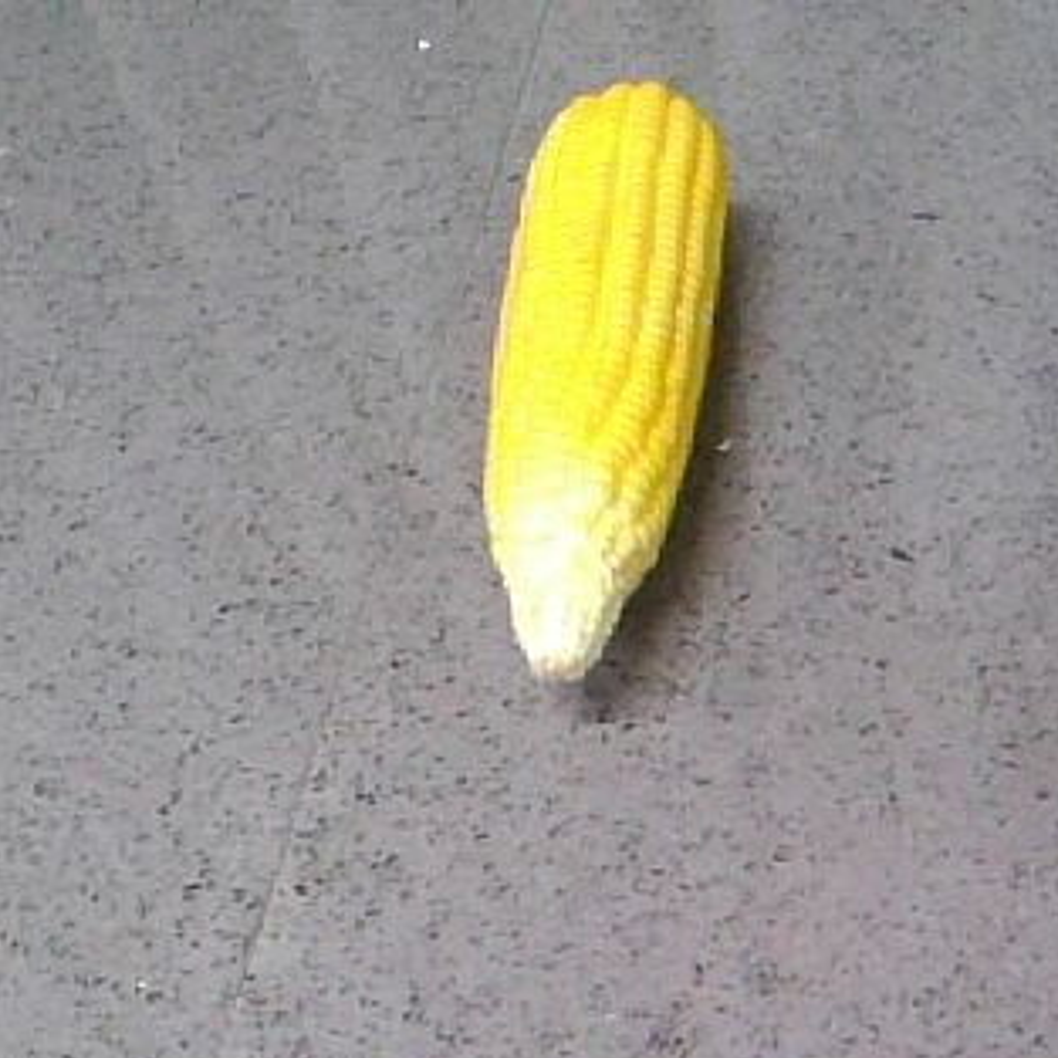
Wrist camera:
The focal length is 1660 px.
Edge to edge, how wide is the corn?
=> 4.8 cm
How far away from the viewer does the corn sit?
=> 36.3 cm
